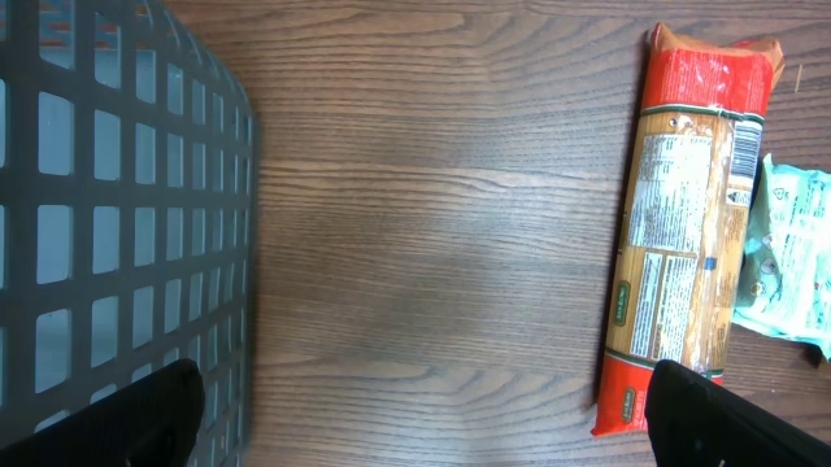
### Estimate the sideways and vertical offset of the white barcode label at pixel (748,129) from the gripper's line of sight. [inches] Return JSON. Use signs: + is left and down.
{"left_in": -9.0, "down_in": -0.4}

### Horizontally speaking, is the teal packet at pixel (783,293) right of the tool tip? Return JSON.
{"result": true}

### Along the tool's pointing axis, how far past the tip is the teal packet (inches)? Return JSON.
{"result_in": 6.8}

